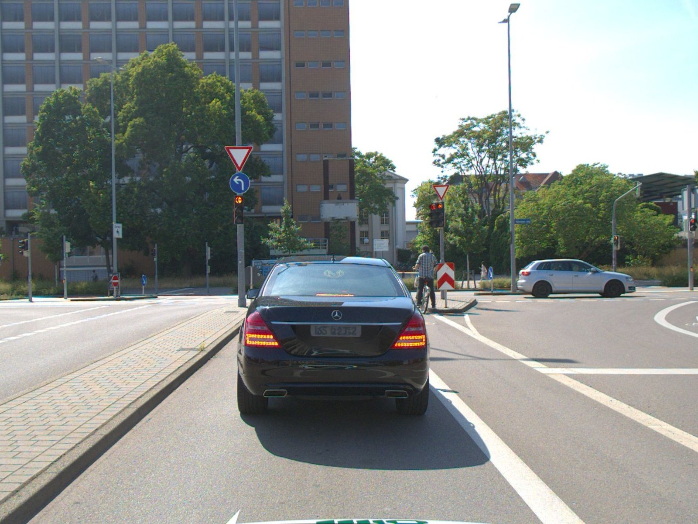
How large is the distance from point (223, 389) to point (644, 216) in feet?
167

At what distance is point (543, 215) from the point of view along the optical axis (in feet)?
173

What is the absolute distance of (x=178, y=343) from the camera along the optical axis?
11.5 meters

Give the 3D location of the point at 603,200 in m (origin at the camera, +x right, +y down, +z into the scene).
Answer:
(17.64, -4.08, 49.14)

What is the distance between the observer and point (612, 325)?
1649 cm

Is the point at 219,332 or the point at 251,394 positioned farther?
the point at 219,332

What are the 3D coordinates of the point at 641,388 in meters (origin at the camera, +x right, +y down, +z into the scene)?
(3.49, 1.44, 8.51)

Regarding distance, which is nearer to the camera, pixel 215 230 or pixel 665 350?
pixel 665 350

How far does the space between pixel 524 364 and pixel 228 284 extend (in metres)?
47.9

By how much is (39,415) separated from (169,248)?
53.7 meters

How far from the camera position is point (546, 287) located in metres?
26.6

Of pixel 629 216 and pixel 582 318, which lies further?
pixel 629 216

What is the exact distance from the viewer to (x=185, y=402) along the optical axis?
7.36 m

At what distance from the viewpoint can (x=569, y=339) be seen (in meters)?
13.8

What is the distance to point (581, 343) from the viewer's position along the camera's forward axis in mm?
13195

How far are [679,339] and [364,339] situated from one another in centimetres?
994

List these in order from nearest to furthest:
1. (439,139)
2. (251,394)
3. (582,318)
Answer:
(251,394) < (582,318) < (439,139)

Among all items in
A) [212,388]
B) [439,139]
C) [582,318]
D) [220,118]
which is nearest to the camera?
[212,388]

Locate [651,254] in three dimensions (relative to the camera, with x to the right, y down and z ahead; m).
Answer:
(26.77, -0.60, 62.86)

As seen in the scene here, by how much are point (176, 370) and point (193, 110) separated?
52.8m

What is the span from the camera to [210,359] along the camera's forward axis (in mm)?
10498

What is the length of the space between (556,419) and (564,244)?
149ft

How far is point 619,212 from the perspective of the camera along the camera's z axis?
160 feet
